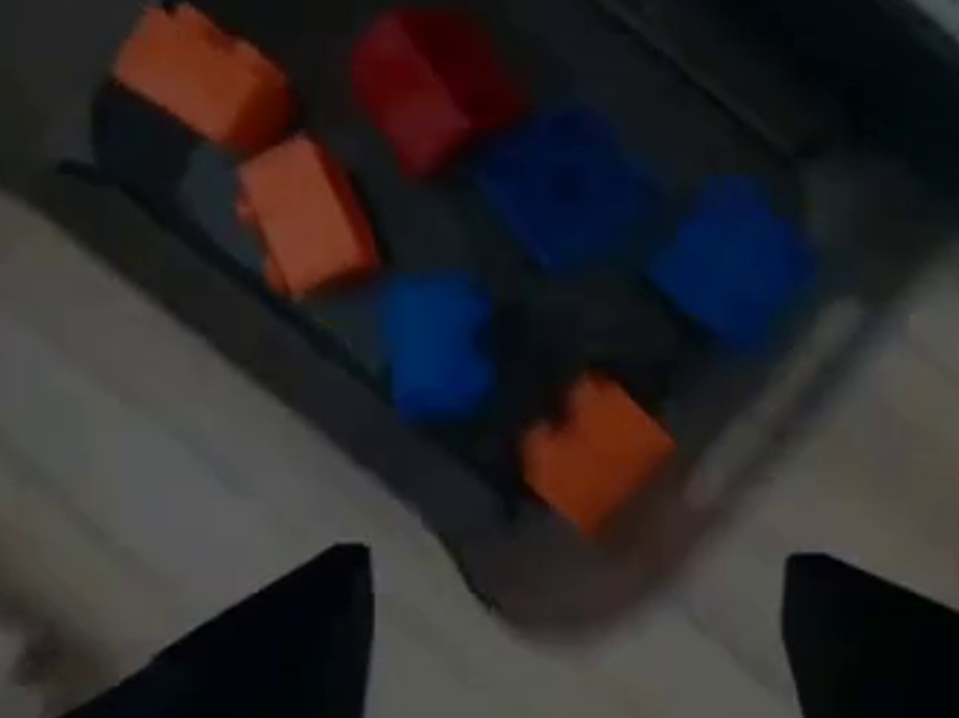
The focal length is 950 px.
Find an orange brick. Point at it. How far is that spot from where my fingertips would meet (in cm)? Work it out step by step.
Where the fingertips would meet: pixel (591, 584), depth ≈ 10.9 cm
Orange brick: pixel (190, 68), depth ≈ 22.3 cm
Ahead = object depth − fingertip depth = 22.3 − 10.9 = 11.4 cm
Right of the fingertips ≈ -8.4 cm
Down from the fingertips ≈ -10.3 cm
Total distance = √(ahead² + right² + down²) = √(11.4² + (-8.4)² + (-10.3)²) = 17.5 cm
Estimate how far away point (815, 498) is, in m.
0.264
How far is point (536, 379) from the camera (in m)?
0.255
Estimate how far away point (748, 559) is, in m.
0.266
